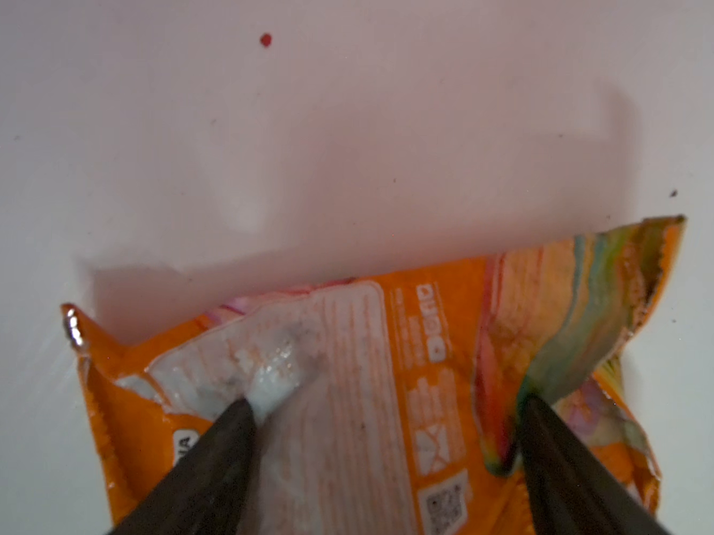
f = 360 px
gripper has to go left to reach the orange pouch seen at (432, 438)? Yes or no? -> no
